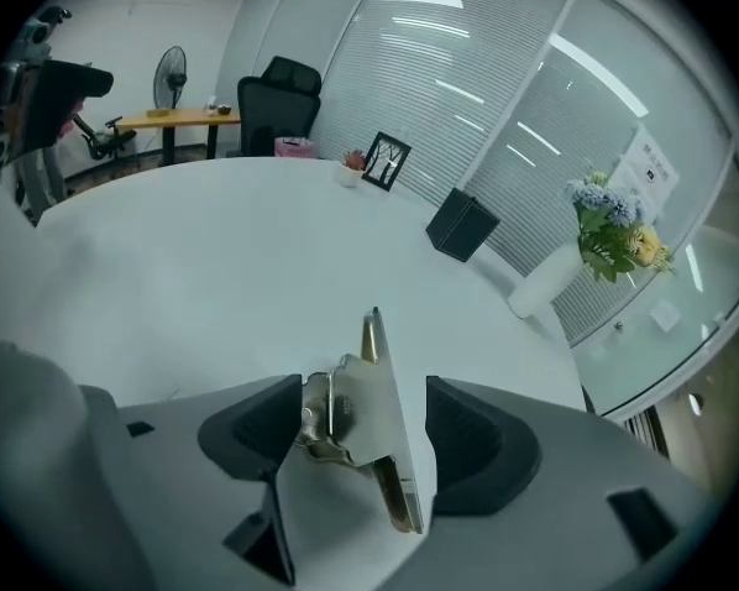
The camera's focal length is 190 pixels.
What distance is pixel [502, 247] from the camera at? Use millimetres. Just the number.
780
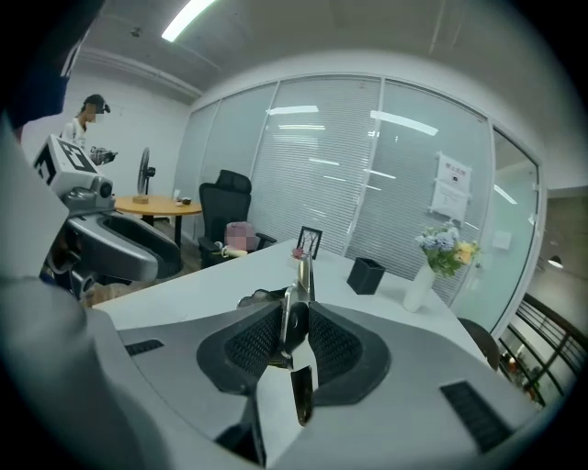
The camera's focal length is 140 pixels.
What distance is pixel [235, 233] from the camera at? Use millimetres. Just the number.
1119
